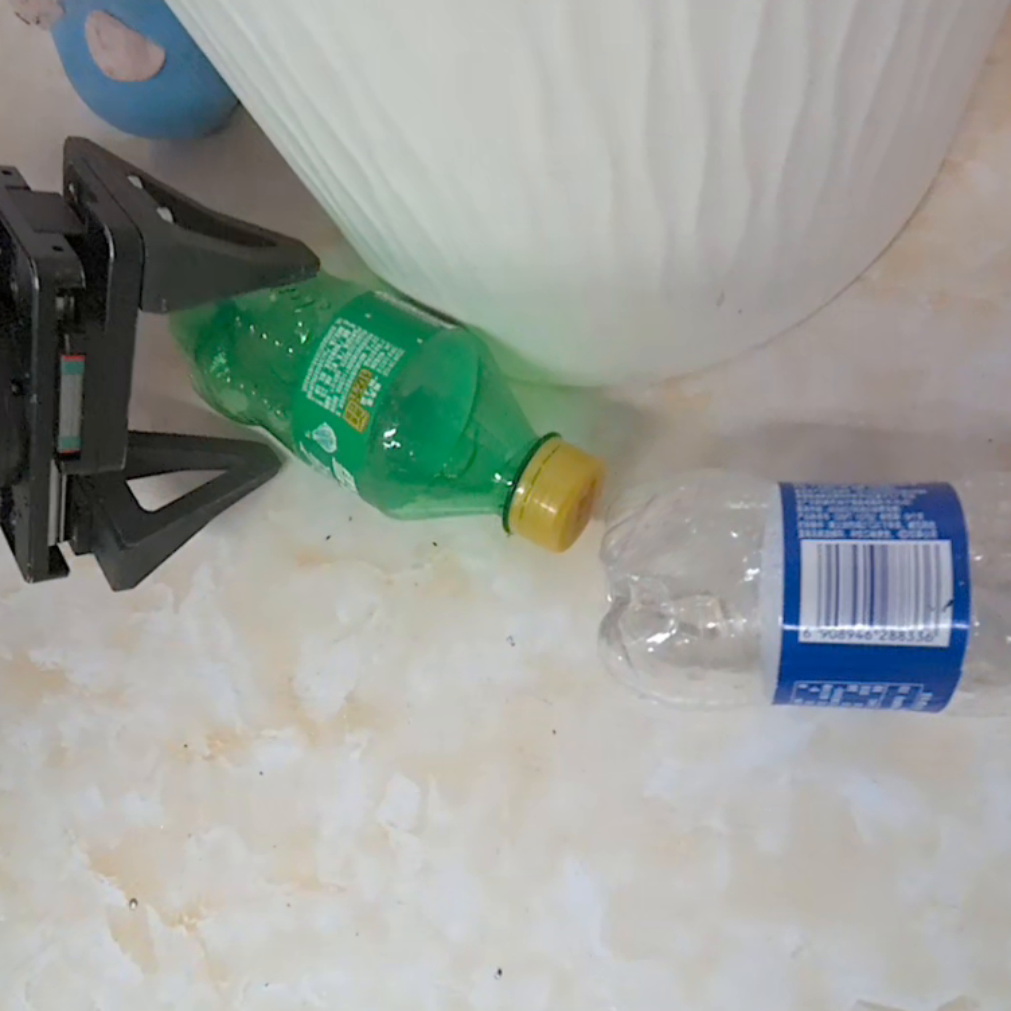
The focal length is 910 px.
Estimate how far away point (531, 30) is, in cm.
16.4
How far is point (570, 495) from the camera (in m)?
0.268
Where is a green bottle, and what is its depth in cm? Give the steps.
Location: (370, 383)
Endpoints: (341, 483), (442, 318)
Size in pixels = √((442 − 341)² + (483 − 318)²) = 193 px
Physical size ≈ 5.8 cm
Distance from the camera = focal length × physical size / size in pixels = 910 × 5.8 / 193 = 27.3 cm
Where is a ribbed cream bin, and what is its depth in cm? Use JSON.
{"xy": [604, 69], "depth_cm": 17.4}
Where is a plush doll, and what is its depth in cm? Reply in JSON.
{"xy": [147, 81], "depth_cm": 35.6}
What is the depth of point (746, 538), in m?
0.238
